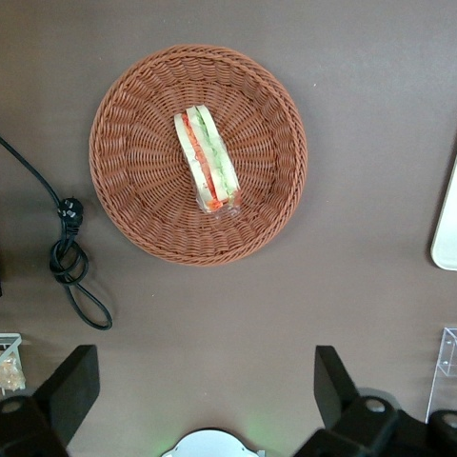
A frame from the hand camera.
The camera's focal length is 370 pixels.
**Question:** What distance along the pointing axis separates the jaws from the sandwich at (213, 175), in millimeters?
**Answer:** 296 mm.

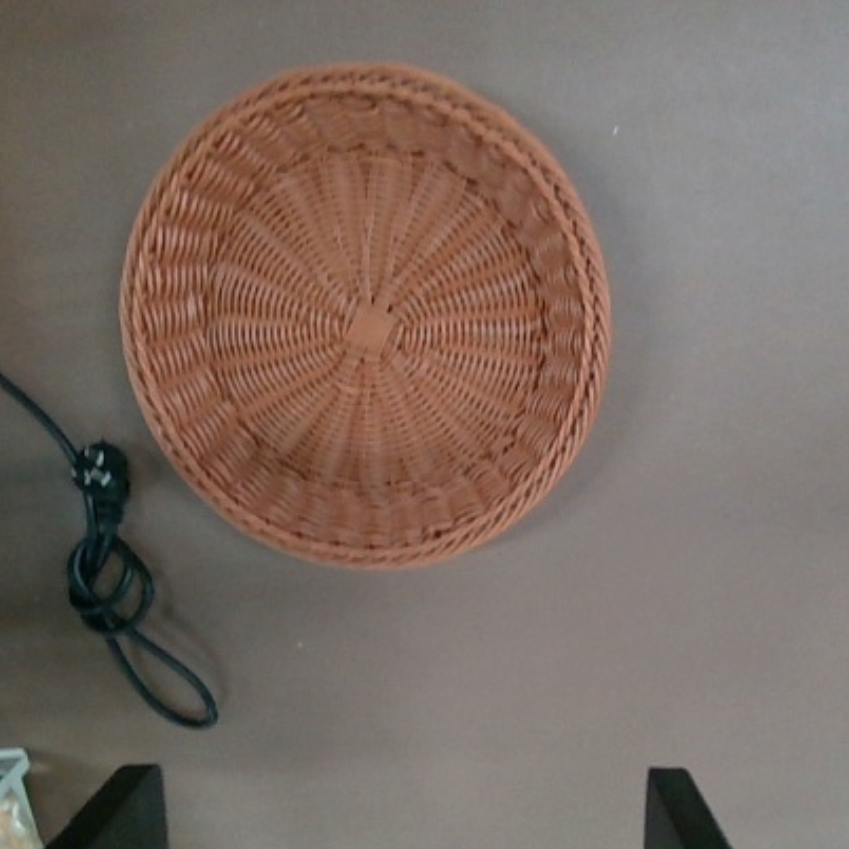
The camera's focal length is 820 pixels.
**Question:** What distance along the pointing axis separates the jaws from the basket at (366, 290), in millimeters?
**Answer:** 377 mm.

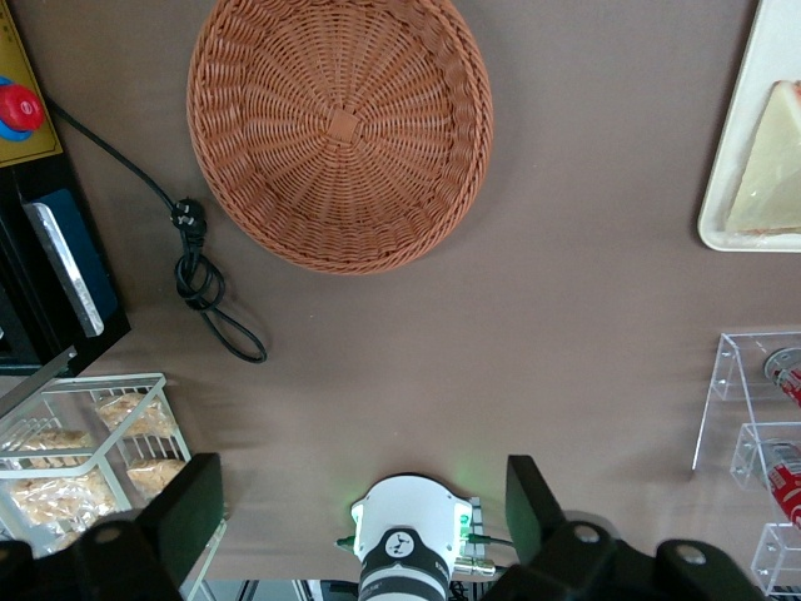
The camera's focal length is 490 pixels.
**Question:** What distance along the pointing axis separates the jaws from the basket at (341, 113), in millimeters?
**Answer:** 359 mm.

